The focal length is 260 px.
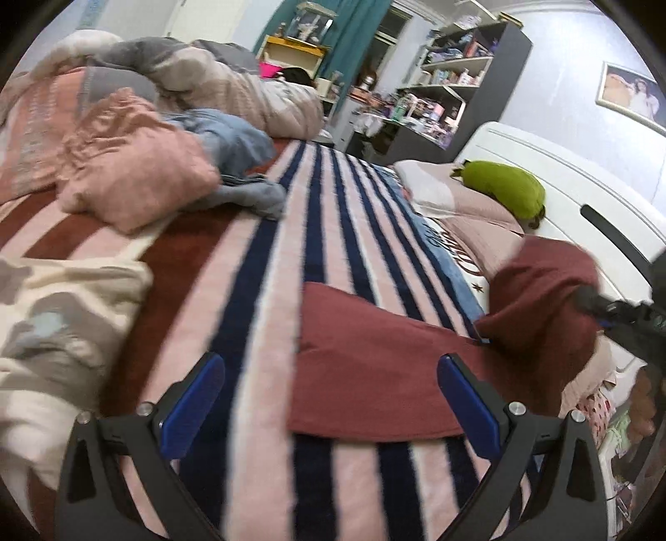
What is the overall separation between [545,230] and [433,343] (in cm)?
91.2

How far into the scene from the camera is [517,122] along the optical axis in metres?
1.02

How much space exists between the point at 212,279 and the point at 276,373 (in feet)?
0.38

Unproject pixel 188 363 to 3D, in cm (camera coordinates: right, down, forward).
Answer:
(-10.4, 6.0, 15.8)

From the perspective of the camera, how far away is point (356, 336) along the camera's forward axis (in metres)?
0.23

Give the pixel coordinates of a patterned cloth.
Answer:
(62,316)

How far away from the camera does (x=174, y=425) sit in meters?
0.06

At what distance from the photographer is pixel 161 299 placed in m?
0.19

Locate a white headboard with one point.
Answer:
[583, 183]

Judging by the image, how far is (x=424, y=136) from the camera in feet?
4.18

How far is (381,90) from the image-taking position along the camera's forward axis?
2265 mm

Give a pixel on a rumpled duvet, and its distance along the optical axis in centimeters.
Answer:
(233, 83), 48.1 centimeters

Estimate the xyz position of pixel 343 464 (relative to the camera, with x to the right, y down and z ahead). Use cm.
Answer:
(0.8, 12.8, 14.5)

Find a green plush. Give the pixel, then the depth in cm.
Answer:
(504, 187), 73.8 cm

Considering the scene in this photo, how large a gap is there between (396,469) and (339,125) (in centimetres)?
304.2

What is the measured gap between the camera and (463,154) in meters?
1.27

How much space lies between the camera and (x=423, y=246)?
565mm

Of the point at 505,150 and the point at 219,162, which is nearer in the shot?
the point at 219,162

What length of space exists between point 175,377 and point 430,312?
0.33 m

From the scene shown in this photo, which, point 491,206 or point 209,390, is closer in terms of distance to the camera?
point 209,390

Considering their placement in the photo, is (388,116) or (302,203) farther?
(388,116)
